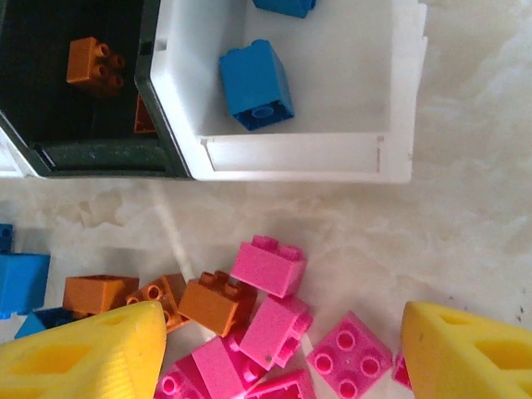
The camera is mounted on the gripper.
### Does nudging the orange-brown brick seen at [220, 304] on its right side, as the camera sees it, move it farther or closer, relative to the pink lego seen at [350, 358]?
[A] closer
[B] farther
B

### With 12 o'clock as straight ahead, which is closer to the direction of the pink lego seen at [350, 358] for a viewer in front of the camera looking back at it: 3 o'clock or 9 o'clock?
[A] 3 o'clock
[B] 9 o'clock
B

